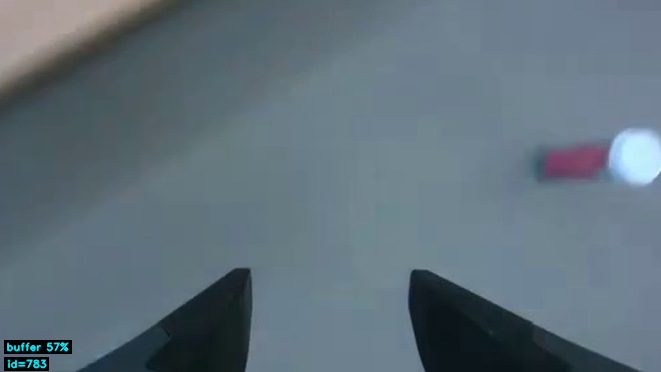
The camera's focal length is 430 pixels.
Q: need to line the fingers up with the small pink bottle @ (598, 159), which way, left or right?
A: right
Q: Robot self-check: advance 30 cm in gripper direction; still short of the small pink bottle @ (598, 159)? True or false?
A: false
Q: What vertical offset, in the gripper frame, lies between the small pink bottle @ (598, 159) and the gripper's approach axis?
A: up: 0.3 cm
